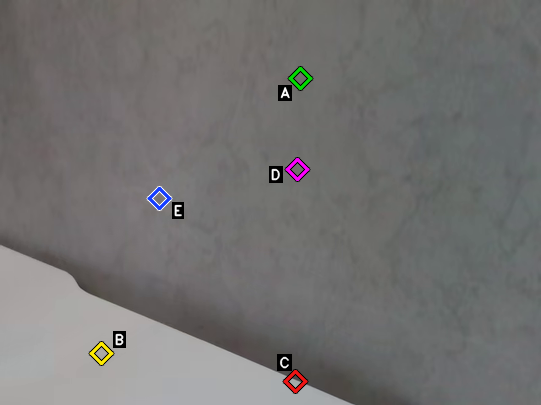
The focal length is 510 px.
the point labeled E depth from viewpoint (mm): 549
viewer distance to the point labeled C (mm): 494
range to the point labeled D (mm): 473
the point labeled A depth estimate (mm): 454
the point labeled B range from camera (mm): 471
